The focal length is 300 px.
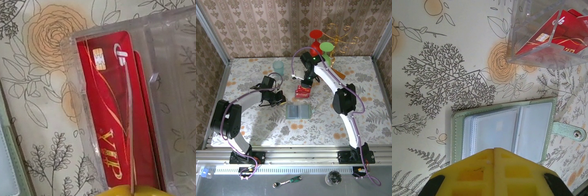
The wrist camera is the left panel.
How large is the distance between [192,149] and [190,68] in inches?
1.97

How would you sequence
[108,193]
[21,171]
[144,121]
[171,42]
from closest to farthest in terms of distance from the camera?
1. [108,193]
2. [144,121]
3. [171,42]
4. [21,171]

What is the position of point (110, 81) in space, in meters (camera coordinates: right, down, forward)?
(0.006, -0.008, 0.137)

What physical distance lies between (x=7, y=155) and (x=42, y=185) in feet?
0.099

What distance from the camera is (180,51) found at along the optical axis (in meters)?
0.173

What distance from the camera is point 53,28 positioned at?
0.183 m

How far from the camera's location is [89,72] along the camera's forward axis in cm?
14.0

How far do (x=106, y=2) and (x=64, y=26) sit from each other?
2.8 centimetres

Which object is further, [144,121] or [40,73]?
[40,73]

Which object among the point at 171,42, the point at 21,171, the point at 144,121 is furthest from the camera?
the point at 21,171

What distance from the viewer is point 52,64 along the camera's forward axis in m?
0.187

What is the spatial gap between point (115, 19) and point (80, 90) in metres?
0.047

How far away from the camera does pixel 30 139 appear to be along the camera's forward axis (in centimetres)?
19.9

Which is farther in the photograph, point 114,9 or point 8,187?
point 8,187

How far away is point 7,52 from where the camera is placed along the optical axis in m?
0.190

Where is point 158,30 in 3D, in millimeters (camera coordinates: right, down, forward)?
(35, -39, 173)

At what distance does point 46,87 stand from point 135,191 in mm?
118

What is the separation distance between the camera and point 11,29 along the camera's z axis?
0.187 metres

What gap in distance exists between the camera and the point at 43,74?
0.189 m

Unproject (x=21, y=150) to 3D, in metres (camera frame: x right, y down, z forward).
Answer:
(-0.049, 0.033, 0.202)

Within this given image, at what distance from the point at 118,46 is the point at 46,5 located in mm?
70

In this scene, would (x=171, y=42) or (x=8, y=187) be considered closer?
(x=171, y=42)

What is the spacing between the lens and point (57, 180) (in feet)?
0.661
